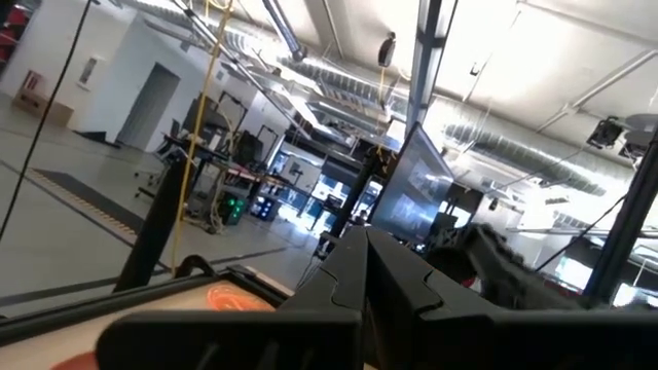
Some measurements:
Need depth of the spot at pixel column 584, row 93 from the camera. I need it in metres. 3.221 metres
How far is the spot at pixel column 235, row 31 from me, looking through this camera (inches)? 198.6 inches
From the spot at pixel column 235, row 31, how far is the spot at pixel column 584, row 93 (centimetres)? 457.7 centimetres
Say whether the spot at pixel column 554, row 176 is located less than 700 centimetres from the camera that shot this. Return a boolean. true
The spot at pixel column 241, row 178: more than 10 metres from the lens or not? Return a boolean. false
